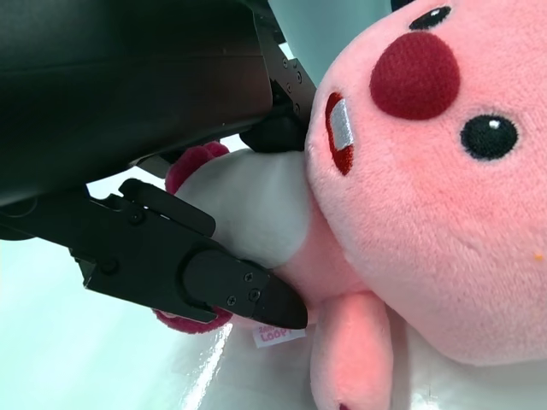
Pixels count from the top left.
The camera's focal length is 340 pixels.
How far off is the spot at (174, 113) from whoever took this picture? 7.0 cm
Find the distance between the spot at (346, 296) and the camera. 11.2 cm
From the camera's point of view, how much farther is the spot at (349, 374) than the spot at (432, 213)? 2.2 cm
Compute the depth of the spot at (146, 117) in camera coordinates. 6.6 cm
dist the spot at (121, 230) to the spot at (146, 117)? 2.8 cm
